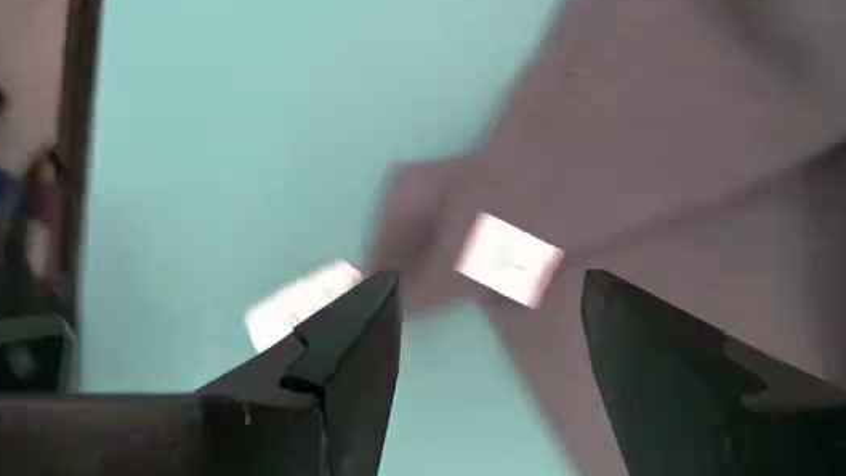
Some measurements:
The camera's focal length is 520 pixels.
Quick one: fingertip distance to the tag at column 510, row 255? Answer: I'd put it at 12cm.
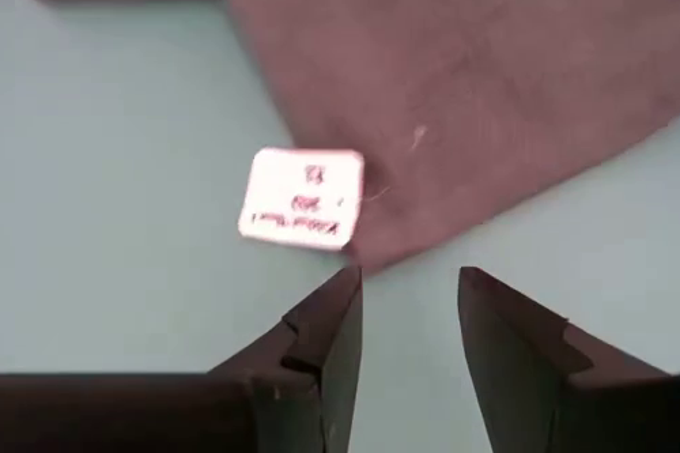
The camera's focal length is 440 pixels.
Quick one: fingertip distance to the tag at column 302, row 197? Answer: I'd put it at 8cm.
